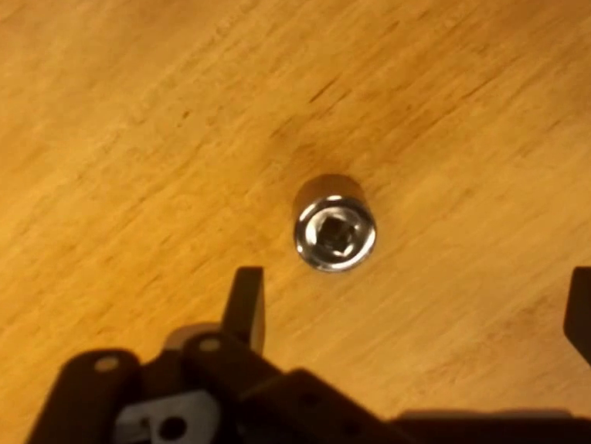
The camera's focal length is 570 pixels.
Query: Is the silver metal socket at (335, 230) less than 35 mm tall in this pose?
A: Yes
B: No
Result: A
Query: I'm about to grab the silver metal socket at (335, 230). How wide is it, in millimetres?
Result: 25 mm
